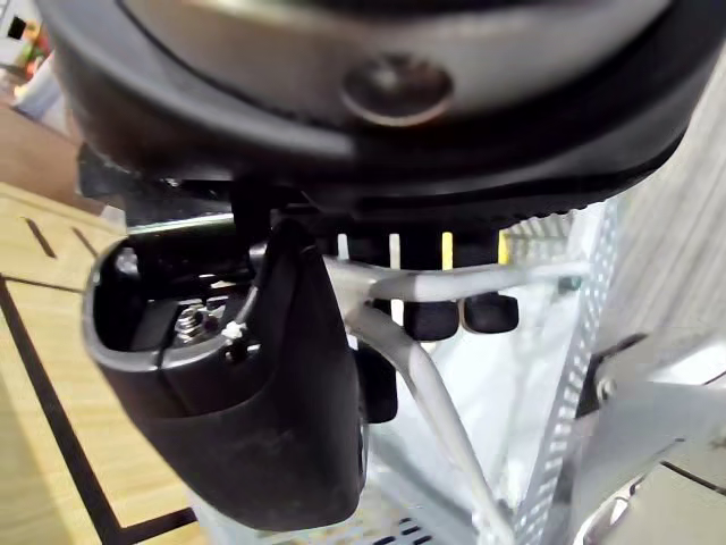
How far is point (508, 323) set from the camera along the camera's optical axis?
0.115m

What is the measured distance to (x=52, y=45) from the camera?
0.041m

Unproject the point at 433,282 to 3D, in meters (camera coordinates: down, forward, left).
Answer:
(0.001, 0.094, -0.018)

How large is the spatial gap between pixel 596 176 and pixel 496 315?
0.058 m

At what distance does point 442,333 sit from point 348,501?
2.08 inches

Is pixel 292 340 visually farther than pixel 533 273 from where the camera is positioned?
No

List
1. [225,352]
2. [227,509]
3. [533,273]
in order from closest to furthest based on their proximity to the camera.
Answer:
[225,352] < [227,509] < [533,273]

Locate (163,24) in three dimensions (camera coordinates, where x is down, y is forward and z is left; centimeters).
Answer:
(-2.8, 3.8, 2.3)

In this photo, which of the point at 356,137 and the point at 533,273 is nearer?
the point at 356,137

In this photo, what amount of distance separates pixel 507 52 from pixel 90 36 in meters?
0.049

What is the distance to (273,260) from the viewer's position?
5.3 centimetres

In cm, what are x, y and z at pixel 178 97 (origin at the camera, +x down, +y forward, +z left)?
(-2.2, 4.2, 2.4)

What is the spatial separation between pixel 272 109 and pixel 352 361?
0.173 ft

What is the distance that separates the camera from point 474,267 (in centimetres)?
10.1

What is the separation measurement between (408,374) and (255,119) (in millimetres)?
73

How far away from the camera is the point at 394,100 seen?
0.046 m

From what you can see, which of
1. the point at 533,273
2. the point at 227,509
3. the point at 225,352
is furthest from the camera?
the point at 533,273

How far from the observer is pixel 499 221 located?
0.256 ft

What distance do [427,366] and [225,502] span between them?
0.182 ft

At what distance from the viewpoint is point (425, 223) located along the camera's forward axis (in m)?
0.075

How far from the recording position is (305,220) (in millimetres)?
73

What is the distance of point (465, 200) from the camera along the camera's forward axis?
65 mm

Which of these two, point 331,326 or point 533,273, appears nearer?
point 331,326
